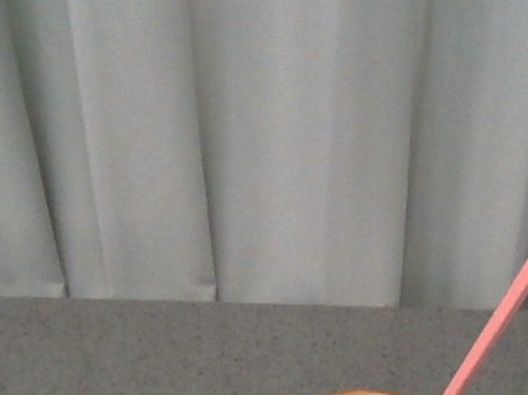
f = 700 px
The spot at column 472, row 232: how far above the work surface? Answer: 6.4 centimeters.
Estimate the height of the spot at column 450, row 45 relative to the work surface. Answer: 22.4 centimeters.
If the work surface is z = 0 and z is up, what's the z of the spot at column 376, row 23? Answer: 24.8 centimeters.
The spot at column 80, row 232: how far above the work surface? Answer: 6.2 centimeters.
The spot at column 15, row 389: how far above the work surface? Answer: 0.0 centimeters.
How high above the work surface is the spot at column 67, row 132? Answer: 15.5 centimeters.
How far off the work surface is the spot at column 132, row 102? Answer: 19.0 centimeters.
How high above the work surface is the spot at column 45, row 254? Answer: 4.4 centimeters.
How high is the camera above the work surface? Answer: 35.1 centimeters.
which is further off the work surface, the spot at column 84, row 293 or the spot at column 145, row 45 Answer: The spot at column 145, row 45.
